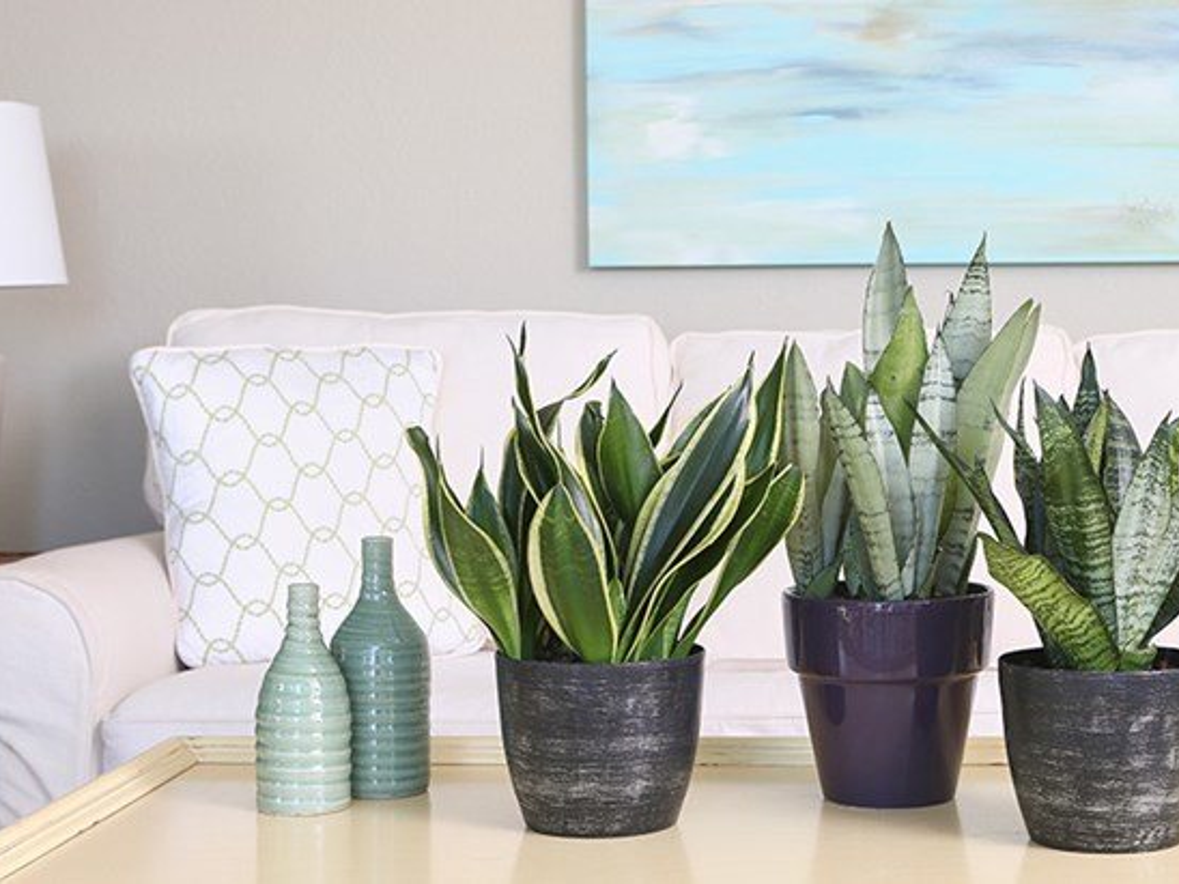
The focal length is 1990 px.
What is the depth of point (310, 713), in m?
1.377
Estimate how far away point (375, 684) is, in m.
1.435
